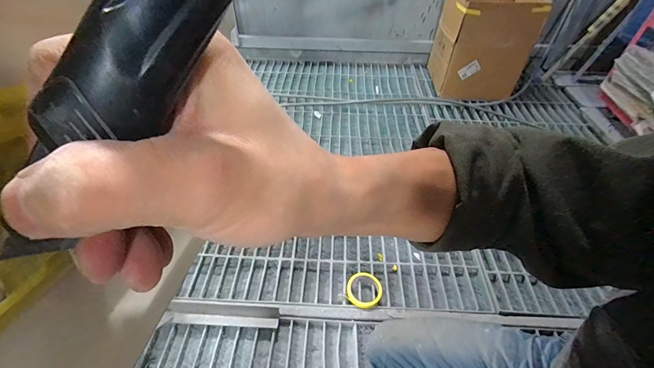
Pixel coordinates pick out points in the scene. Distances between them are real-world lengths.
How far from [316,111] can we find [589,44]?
1690mm

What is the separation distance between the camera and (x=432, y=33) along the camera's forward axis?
169.5cm

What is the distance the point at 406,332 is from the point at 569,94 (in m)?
1.68

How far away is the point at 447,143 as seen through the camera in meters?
0.25

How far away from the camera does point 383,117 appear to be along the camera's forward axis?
1522 millimetres

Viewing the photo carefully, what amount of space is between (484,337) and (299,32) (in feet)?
5.32

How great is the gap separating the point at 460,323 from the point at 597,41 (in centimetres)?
202.5

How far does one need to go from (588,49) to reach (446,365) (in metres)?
2.19

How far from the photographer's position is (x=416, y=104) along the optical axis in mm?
1587

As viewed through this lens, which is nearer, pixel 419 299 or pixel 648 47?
pixel 419 299

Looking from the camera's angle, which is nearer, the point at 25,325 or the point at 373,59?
the point at 25,325

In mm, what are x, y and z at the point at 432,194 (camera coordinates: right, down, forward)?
(71, 7, 218)

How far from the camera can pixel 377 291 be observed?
914 mm

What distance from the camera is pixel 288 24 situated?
1.69m

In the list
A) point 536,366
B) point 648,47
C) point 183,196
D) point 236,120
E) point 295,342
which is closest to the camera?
point 183,196

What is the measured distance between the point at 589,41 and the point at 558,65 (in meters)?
0.18

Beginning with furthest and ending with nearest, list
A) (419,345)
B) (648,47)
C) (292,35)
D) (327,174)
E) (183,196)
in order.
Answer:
(292,35)
(648,47)
(419,345)
(327,174)
(183,196)

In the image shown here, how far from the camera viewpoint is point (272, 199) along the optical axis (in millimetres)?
104

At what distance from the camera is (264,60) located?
1803mm

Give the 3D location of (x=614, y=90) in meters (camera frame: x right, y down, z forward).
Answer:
(1.248, -0.406, 1.402)

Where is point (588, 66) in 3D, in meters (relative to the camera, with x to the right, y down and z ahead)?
(1.368, -0.615, 1.689)

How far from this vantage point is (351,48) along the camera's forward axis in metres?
1.78

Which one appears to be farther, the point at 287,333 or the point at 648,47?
the point at 648,47
